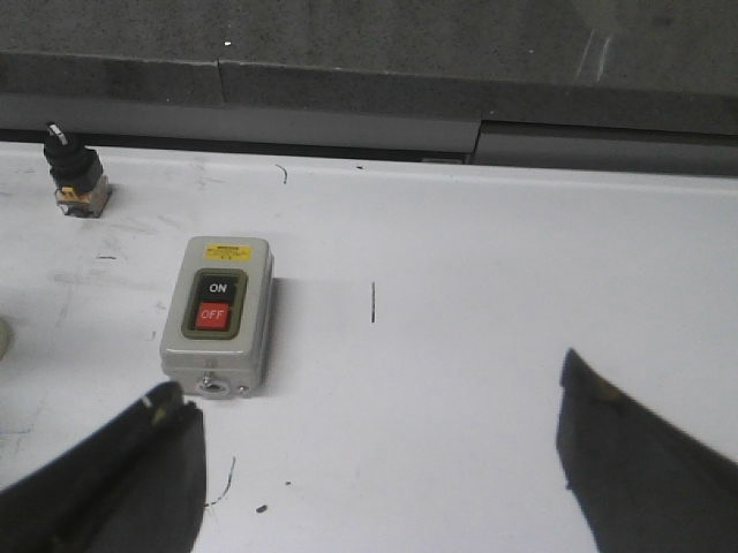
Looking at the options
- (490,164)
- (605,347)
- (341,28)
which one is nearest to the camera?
(605,347)

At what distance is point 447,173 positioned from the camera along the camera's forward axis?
1.721 feet

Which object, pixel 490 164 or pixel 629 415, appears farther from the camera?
pixel 490 164

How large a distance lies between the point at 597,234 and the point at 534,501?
242mm

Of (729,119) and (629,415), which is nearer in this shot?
(629,415)

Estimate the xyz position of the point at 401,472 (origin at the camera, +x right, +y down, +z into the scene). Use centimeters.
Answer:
(2.2, 12.7, 34.5)

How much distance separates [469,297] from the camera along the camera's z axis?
43.4 centimetres

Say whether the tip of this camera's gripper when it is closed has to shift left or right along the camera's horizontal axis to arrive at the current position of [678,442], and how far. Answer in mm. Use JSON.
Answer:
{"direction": "right", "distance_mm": 42}

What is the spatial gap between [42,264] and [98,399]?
0.433ft

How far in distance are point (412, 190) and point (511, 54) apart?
0.142 metres

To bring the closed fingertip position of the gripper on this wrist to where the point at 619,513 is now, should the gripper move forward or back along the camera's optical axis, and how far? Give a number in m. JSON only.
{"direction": "back", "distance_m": 0.025}

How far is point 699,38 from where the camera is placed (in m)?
0.529

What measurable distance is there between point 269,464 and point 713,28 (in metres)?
0.559

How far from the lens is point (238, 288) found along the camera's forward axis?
360 mm

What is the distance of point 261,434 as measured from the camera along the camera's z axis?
35.4cm

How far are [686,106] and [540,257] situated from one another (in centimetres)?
17.6

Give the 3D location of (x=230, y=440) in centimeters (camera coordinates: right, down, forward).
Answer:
(-8.3, 10.9, 35.1)

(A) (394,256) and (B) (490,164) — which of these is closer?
(A) (394,256)

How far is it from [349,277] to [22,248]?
253 millimetres

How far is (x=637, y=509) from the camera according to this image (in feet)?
0.282

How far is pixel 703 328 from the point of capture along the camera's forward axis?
427 mm

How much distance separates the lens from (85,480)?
7.8 centimetres

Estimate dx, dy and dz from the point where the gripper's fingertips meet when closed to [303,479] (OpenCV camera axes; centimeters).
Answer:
(-4.0, 9.7, 22.2)

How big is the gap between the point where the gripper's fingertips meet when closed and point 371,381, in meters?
0.271

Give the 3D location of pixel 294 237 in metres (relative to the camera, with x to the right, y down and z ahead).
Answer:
(-0.058, -0.021, 0.463)

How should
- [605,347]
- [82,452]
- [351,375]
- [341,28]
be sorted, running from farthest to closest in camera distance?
[341,28] → [605,347] → [351,375] → [82,452]

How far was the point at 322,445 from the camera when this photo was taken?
353 mm
